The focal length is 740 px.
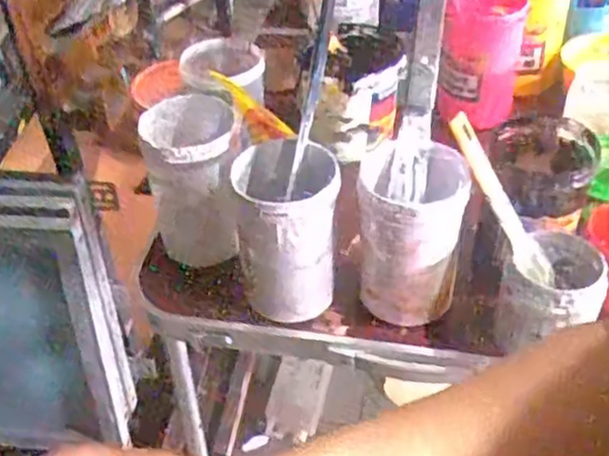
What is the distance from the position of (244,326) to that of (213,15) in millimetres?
1702

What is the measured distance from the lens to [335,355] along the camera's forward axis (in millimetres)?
694

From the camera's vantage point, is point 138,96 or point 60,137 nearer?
point 60,137

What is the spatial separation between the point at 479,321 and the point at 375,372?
10.7 cm

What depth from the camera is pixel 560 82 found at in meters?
0.950

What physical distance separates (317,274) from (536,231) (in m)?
0.198

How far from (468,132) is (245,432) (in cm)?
91.3

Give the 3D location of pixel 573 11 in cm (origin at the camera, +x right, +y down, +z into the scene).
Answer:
(33.9, -27.3, 93.8)

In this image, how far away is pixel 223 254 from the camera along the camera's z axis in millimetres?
696

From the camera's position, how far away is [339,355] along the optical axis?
2.266 feet

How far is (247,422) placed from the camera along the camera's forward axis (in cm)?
135.2

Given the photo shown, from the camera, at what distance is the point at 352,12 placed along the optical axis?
3.101 ft

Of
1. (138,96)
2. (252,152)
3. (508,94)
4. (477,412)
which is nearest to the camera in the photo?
(477,412)

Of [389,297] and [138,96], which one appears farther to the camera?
[138,96]

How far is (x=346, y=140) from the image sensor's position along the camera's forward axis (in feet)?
2.904

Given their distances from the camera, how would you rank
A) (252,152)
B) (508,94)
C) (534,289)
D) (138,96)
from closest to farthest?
1. (534,289)
2. (252,152)
3. (508,94)
4. (138,96)

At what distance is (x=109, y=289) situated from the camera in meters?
1.130

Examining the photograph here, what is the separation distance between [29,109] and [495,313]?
2.163ft

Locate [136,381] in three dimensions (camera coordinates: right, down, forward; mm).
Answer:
(-292, 268, 1271)

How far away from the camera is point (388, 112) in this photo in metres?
0.852

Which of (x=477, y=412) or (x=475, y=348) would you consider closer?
(x=477, y=412)

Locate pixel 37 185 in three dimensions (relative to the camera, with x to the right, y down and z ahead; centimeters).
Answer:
(-37.3, -5.9, 101.8)

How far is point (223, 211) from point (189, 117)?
0.424 feet
